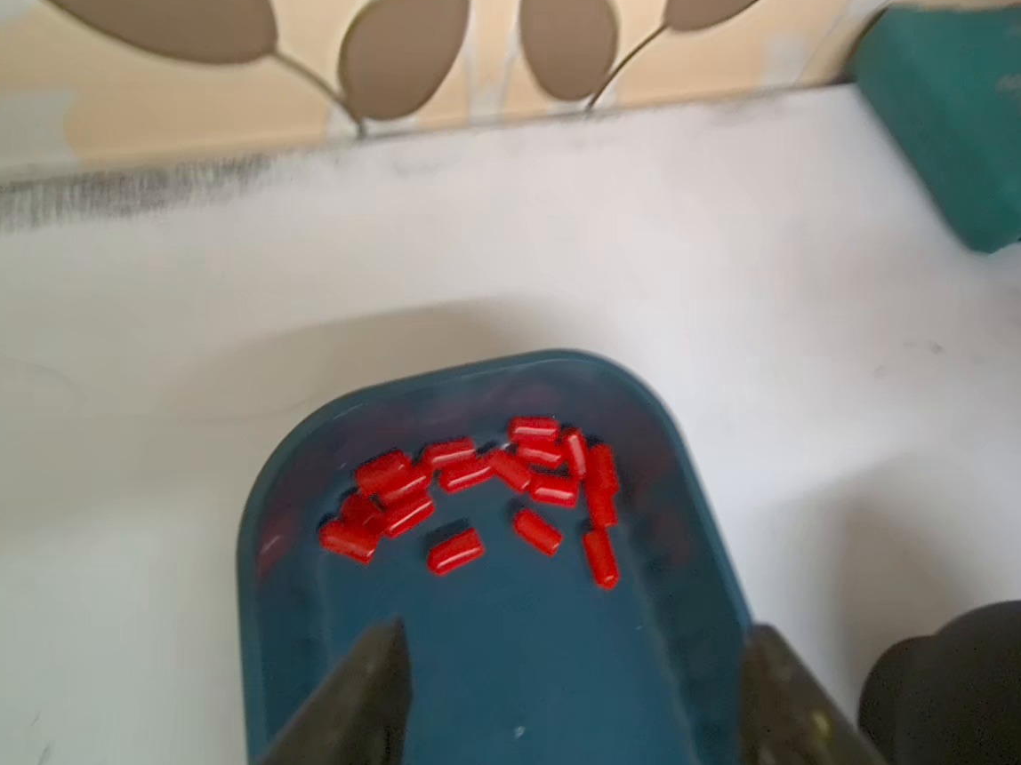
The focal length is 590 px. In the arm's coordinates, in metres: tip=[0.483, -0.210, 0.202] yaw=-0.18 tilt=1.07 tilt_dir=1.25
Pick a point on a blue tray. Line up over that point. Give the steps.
Blue tray: at (572, 745)
Going straight down, the gripper lands at: (469, 703)
Gap right in the image ≈ 0.042 m
Gap up in the image ≈ -0.014 m
Image right, in the arm's axes = (cos(yaw), sin(yaw)) = (cos(-0.18), sin(-0.18)) = (0.984, -0.179)
Image up, in the arm's axes = (-sin(yaw), cos(yaw)) = (0.179, 0.984)
Move = gap right · image right + gap up · image up = 0.042 · (0.984, -0.179) + (-0.014) · (0.179, 0.984) = (0.039, -0.021) m
Target = tip + move = (0.483, -0.210) + (0.039, -0.021) = (0.522, -0.231) m
Length of the move = √(0.039² + (-0.021)²) = 0.044 m
Lined up to begin with (within 0.02 m)? 0.044 ≥ 0.02, so no
